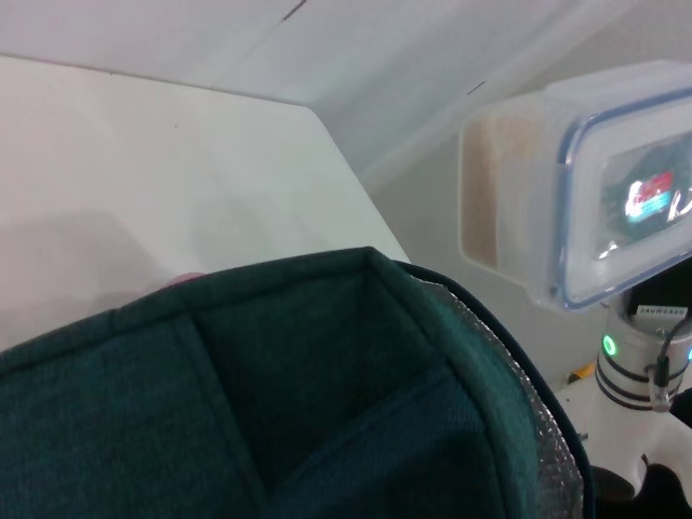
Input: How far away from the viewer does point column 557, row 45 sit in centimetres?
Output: 123.9
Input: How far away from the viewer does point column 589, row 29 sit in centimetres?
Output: 126.6
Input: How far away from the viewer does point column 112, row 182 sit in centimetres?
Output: 45.0
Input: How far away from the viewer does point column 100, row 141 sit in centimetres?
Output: 46.3
